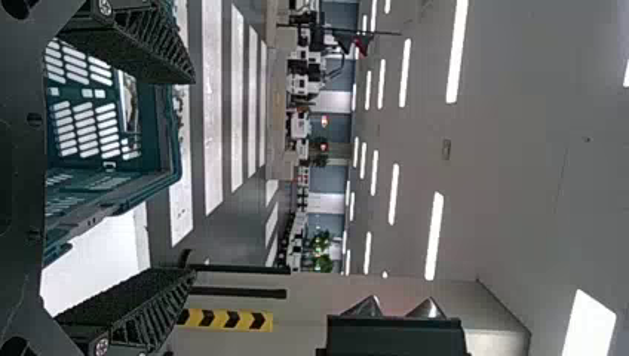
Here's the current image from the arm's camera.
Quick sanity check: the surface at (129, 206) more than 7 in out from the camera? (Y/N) Y
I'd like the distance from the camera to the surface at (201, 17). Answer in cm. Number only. 275.3
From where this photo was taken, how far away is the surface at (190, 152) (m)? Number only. 2.692
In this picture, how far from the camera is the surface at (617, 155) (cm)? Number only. 173.3
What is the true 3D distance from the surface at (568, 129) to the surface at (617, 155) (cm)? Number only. 39.6
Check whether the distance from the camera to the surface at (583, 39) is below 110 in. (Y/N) Y
